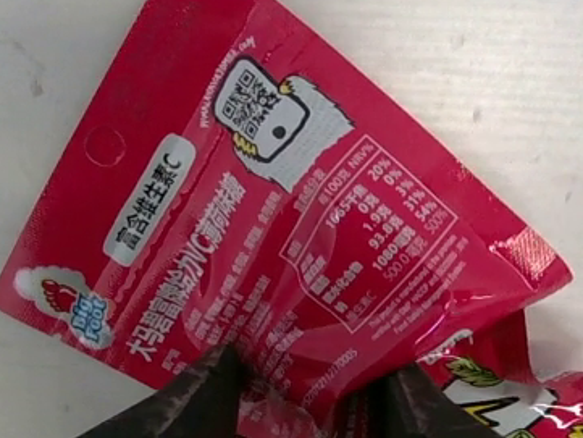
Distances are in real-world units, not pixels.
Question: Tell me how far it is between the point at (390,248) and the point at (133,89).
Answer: Close to 6 cm.

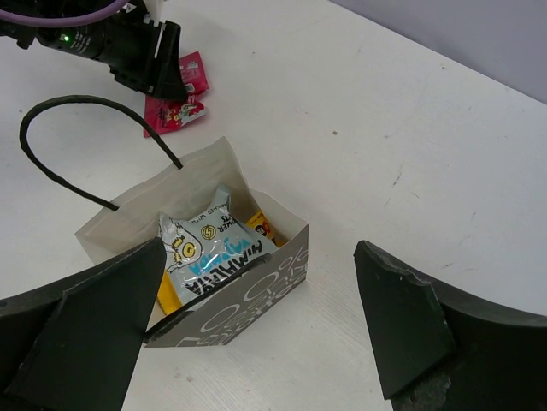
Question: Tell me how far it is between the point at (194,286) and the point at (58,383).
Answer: Close to 19 cm.

